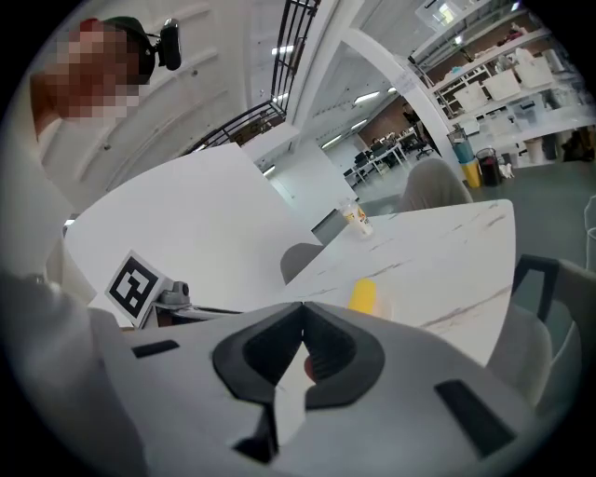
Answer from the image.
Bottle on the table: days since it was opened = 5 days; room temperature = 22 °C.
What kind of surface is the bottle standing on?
It is standing on a white table top with a marble-like pattern.
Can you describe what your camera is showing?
Your gripper is in front of a white marble-patterned table with a bottle and a yellow object on it, in a large bright room with chairs, shelves and a person wearing a cap at the upper left.
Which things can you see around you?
I can see a marble-patterned table, a bottle, a yellow object, grey chairs, a black-and-white square marker, shelves with containers, and a person in a cap.
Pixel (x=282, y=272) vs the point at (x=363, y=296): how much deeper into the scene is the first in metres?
0.69 meters
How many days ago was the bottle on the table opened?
The bottle on the table was opened 5 days ago.
